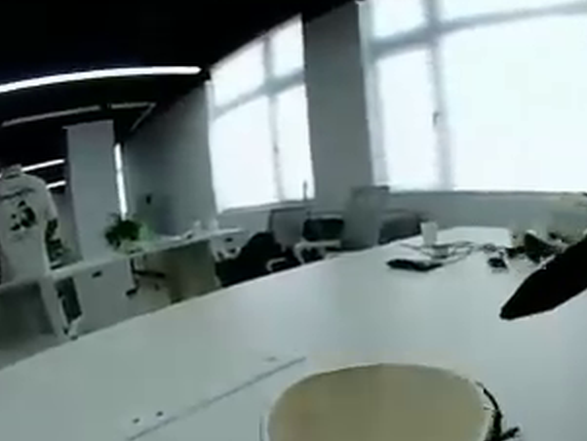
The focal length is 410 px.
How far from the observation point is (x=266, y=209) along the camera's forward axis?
4188mm

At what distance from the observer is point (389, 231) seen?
2.594 meters

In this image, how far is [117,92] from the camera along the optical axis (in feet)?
16.751

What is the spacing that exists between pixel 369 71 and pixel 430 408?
315.6cm

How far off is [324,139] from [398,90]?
79.3 centimetres

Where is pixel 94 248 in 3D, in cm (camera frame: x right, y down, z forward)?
(-281.0, 23.1, 535.2)

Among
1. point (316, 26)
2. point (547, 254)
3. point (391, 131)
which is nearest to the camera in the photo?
point (547, 254)

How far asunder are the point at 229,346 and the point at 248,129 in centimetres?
383.6

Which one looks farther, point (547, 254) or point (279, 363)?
point (547, 254)

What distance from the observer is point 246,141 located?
4371 mm

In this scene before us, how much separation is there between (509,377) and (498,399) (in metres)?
0.059

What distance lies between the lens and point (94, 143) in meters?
5.457

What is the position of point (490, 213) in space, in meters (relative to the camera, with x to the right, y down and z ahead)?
(1.209, -0.086, 2.375)

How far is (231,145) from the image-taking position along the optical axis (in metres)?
4.592

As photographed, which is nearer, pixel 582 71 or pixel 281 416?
pixel 281 416

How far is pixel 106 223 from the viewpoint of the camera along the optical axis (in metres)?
5.512

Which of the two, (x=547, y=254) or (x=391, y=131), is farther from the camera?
(x=391, y=131)

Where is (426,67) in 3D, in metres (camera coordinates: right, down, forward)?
(0.846, -1.103, 2.633)

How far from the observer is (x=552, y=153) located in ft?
6.684

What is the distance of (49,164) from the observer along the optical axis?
5.474 meters

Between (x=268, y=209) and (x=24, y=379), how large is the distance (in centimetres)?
350.4

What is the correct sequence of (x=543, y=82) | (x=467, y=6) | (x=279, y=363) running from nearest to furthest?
1. (x=279, y=363)
2. (x=543, y=82)
3. (x=467, y=6)

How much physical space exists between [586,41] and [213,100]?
3.950 meters
